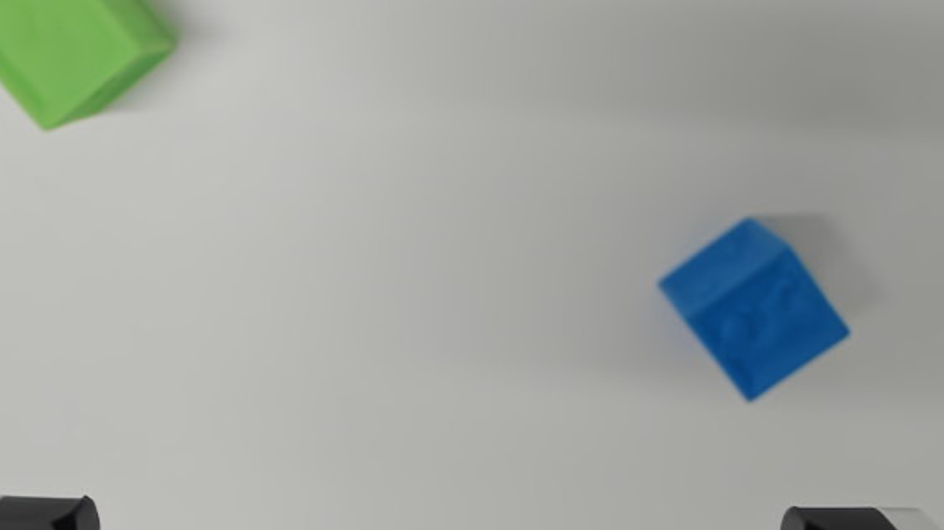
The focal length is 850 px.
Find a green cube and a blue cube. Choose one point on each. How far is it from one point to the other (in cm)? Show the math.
Green cube: pixel (59, 27), depth ≈ 33.9 cm
Blue cube: pixel (752, 309), depth ≈ 37.8 cm
Difference in the image plane ≈ 30.7 cm
Depth difference = 37.8 − 33.9 = 3.9 cm
Total distance = √(difference in the image plane² + depth difference²) = √(30.7² + 3.9²) = 30.9 cm
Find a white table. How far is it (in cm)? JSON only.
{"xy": [411, 314], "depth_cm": 42.7}
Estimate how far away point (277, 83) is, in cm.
39.2
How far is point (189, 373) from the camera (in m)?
0.44
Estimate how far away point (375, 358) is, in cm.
43.5
